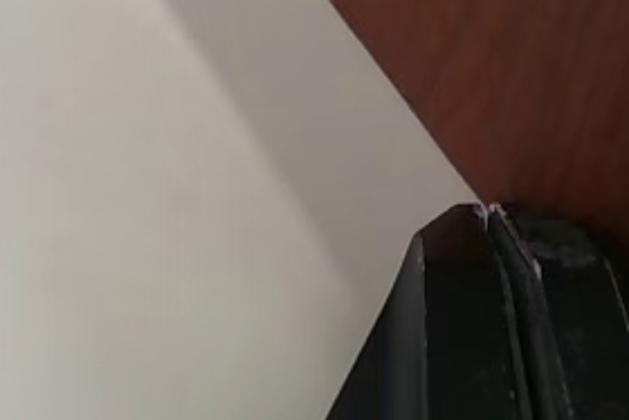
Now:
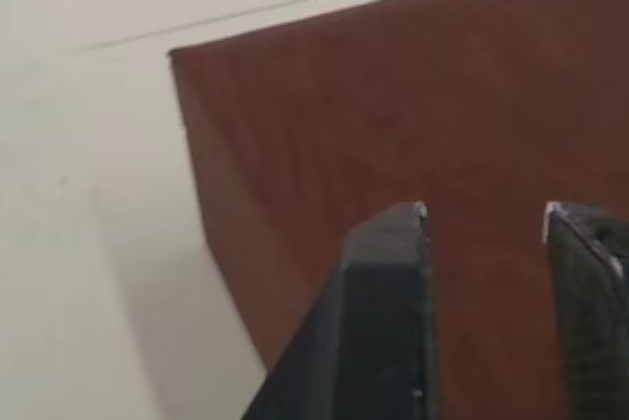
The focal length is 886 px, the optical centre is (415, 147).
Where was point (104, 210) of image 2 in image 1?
[55, 125]
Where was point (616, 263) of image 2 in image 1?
on the gripper
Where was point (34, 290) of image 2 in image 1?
out of view
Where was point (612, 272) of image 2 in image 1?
on the gripper
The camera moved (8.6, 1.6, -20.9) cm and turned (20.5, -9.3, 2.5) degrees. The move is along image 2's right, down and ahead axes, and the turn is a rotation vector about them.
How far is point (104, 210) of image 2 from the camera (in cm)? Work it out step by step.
Same point in image 1: (55, 125)
Lens distortion: small
Corrected for the turn = (55, 125) rotated by (-20.5, 9.3, -2.5) degrees = (205, 460)
Disparity in y = 460 - 210 = 250 px
Pixels from centre = 460 - 147 = 313 px
Depth = (focal length * move down - pixels from centre * move ahead) / disparity = (886 * 1.6 - 313 * (-20.9)) / 250 = (1417.6 - (-6541.7)) / 250 = 7959.3 / 250 = 31.8 cm
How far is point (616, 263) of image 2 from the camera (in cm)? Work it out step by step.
Same point in image 1: it moves with the camera, so can't triangulate
Depth by eye ≈ 7.7 cm
